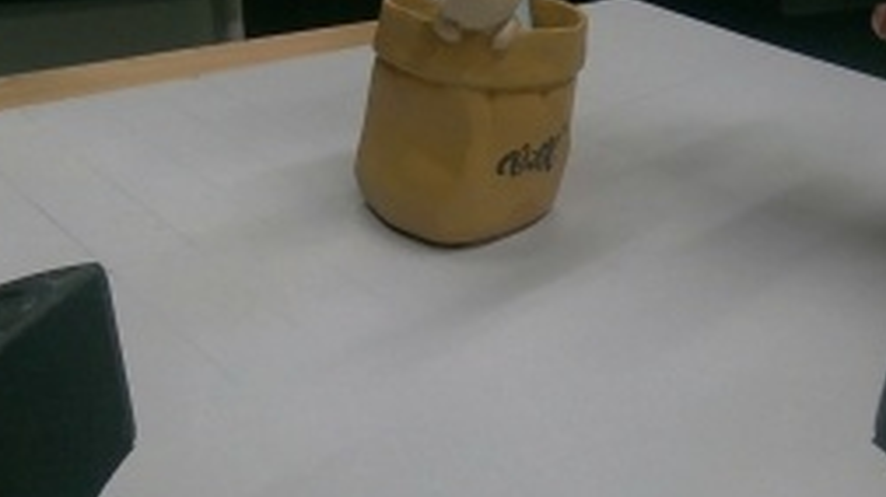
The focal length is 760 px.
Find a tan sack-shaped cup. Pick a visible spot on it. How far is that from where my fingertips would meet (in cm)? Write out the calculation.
Where the fingertips would meet: pixel (500, 307), depth ≈ 10.8 cm
Tan sack-shaped cup: pixel (464, 148), depth ≈ 26.1 cm
Ahead = object depth − fingertip depth = 26.1 − 10.8 = 15.3 cm
Right of the fingertips ≈ -0.6 cm
Down from the fingertips ≈ -6.1 cm
Total distance = √(ahead² + right² + down²) = √(15.3² + (-0.6)² + (-6.1)²) = 16.5 cm
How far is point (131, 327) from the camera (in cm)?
22.8
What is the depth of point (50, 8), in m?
1.507
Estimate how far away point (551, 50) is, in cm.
25.8
